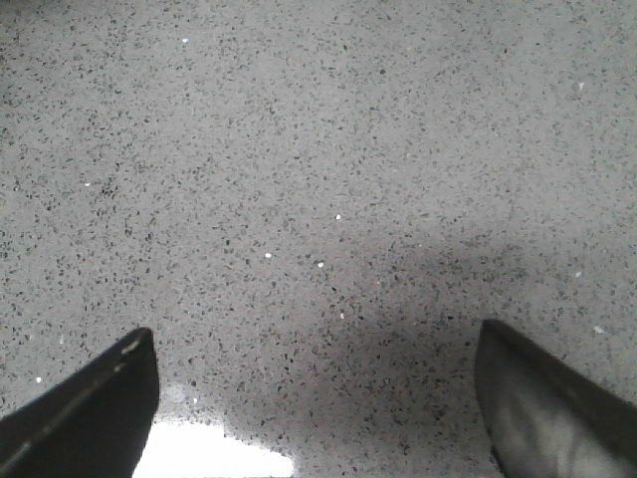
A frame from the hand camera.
Operator: Point (306,391) or point (554,110), which one's closer?
Robot: Point (306,391)
Operator: What depth does the camera see point (333,173) at?
Robot: 0.272 metres
Operator: Point (333,173) and point (270,16): distance?
Robot: 0.109 metres
Operator: From where the camera stands, is point (16,325) or point (270,16) closer?
Robot: Point (16,325)
Operator: What's the as-the-crow-flies distance from point (554,110) to point (479,303)?
Robot: 0.122 metres
Operator: Point (459,201) and point (306,391): distance?
Robot: 0.128 metres
Operator: how far away is point (479,303) from the camera in this shot
Robot: 0.252 metres
